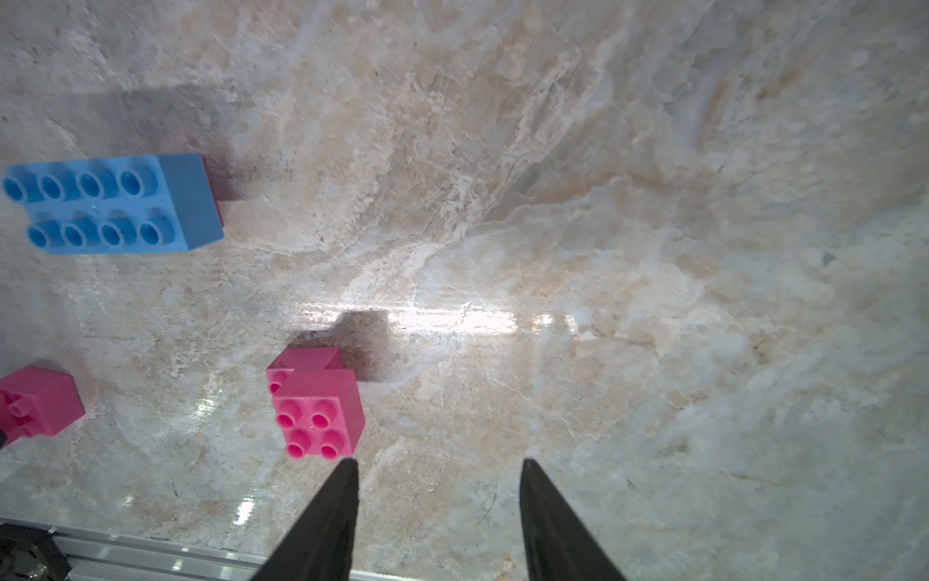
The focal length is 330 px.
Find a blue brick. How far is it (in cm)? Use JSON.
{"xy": [137, 204], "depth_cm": 11.6}
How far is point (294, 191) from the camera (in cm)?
14.6
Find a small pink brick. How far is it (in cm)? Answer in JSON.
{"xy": [298, 358], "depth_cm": 16.9}
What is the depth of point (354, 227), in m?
0.149
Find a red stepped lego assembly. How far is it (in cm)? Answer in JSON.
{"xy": [314, 390], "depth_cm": 14.3}
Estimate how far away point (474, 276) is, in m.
0.151
